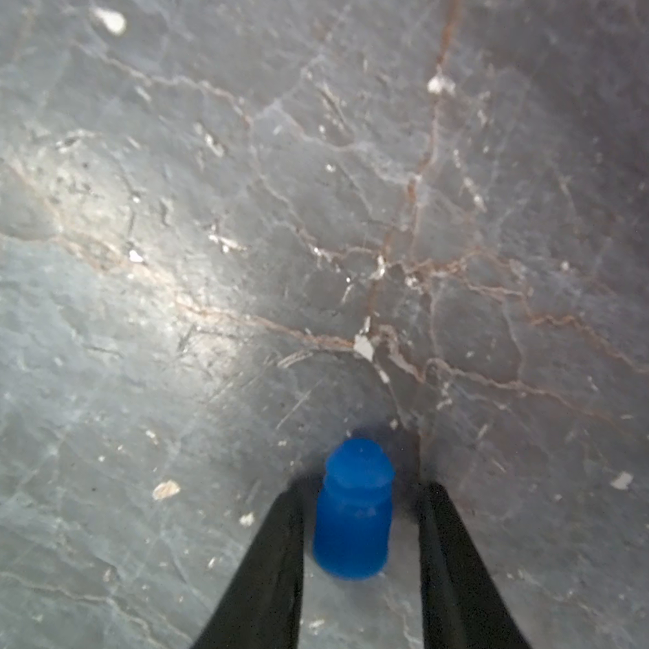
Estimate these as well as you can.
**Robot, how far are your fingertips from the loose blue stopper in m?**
0.008 metres away.

